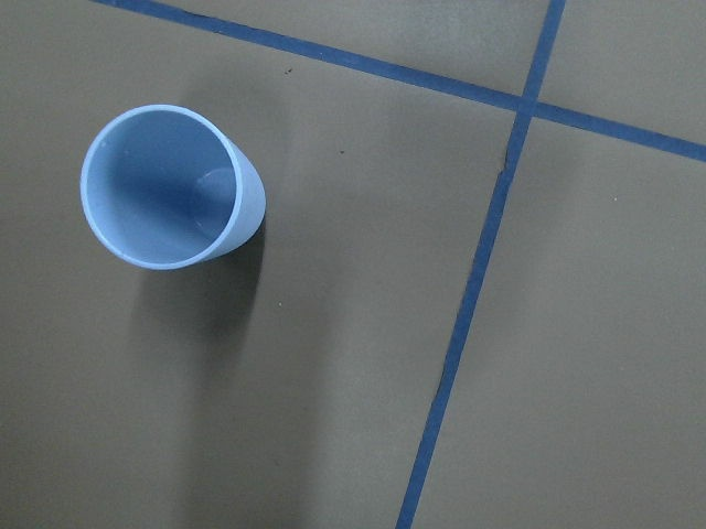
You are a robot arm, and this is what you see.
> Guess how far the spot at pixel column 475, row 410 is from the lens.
344 mm.
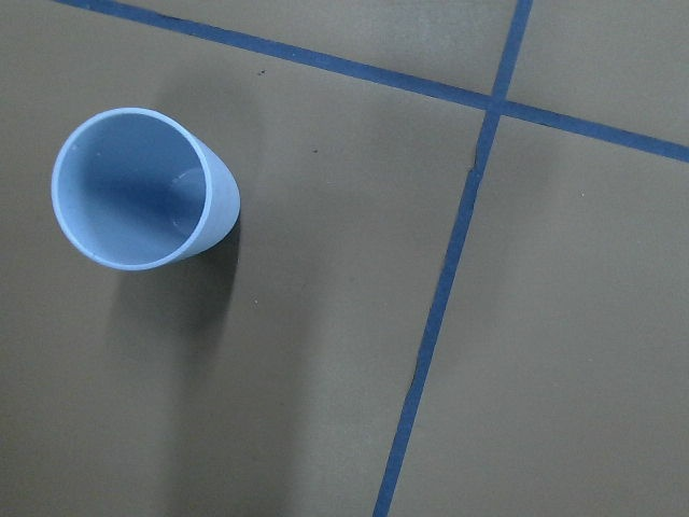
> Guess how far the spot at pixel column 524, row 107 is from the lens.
332 mm.
